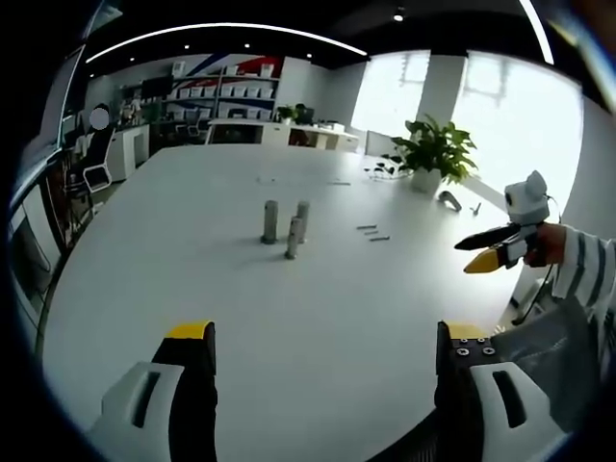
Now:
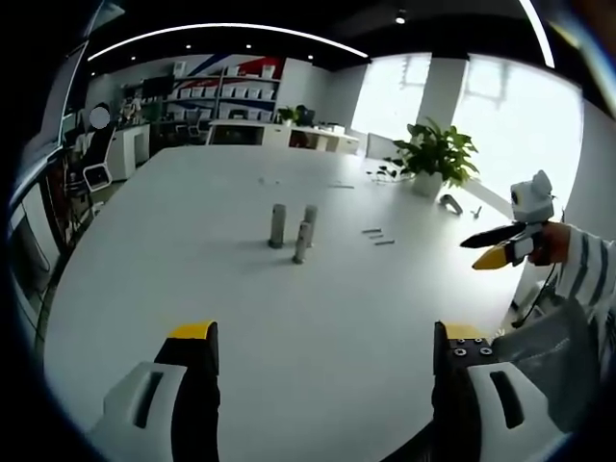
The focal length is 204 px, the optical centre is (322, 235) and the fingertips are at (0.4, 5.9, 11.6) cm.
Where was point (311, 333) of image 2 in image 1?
[303, 329]
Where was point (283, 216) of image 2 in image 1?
[275, 212]
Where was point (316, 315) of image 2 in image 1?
[308, 310]
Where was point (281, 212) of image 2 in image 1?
[273, 208]
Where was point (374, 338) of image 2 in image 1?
[369, 334]
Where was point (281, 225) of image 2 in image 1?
[273, 221]
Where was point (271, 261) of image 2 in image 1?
[266, 257]
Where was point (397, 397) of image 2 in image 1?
[392, 395]
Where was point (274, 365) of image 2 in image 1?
[267, 361]
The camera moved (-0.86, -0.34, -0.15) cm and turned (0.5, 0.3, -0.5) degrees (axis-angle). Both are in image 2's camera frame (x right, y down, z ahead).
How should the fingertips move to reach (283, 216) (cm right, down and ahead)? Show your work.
Same point in image 1: (275, 212)
Lens distortion: small
With the camera's turn undone = (275, 212) rotated by (-0.5, -0.3, 0.5) degrees = (274, 213)
Disparity in x = 274 - 283 = -9 px, too small to triangulate
Estimated depth ≈ 29.0 cm
Right of the camera = (x - centre x) * depth / focal length = (283 - 322) * 29.0 / 204 = -5.5 cm
Down from the camera = (y - centre y) * depth / focal length = (216 - 235) * 29.0 / 204 = -2.7 cm
Offset = (right, down, depth) - fingertips = (-5.5, -2.7, 29.0) - (0.4, 5.9, 11.6) = (-5.9, -8.6, 17.4) cm
Between the fingers? no
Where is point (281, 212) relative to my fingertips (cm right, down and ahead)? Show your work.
Same point in image 1: (273, 208)
Lens distortion: small
With the camera's turn undone = (273, 208) rotated by (-0.5, -0.3, 0.5) degrees = (272, 209)
Disparity in x = 272 - 281 = -9 px, too small to triangulate
Estimated depth ≈ 28.4 cm
Right of the camera = (x - centre x) * depth / focal length = (281 - 322) * 28.4 / 204 = -5.7 cm
Down from the camera = (y - centre y) * depth / focal length = (212 - 235) * 28.4 / 204 = -3.2 cm
Offset = (right, down, depth) - fingertips = (-5.7, -3.2, 28.4) - (0.4, 5.9, 11.6) = (-6.1, -9.1, 16.8) cm
Between the fingers? no
